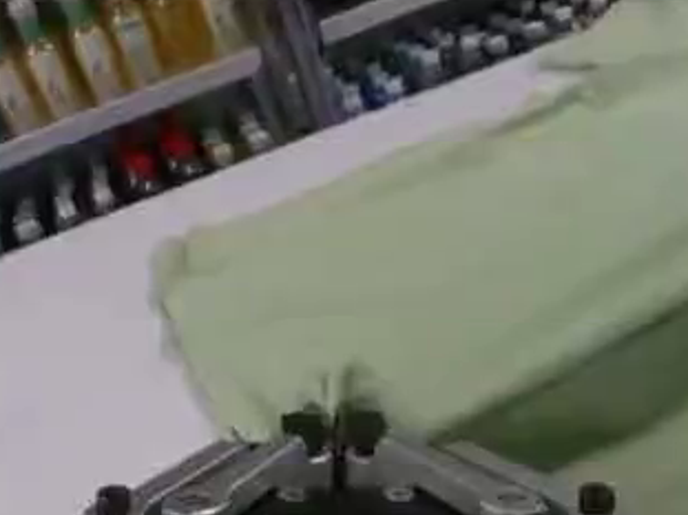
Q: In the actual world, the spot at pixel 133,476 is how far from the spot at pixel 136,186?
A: 104.6 centimetres
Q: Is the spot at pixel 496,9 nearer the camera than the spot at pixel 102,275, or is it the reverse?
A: the spot at pixel 102,275
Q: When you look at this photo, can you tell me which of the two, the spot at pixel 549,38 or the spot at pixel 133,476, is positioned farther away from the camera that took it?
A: the spot at pixel 549,38
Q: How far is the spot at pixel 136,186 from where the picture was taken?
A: 127.2 centimetres
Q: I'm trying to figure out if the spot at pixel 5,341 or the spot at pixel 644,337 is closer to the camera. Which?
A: the spot at pixel 644,337
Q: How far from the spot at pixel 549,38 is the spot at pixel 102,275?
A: 117.2 centimetres
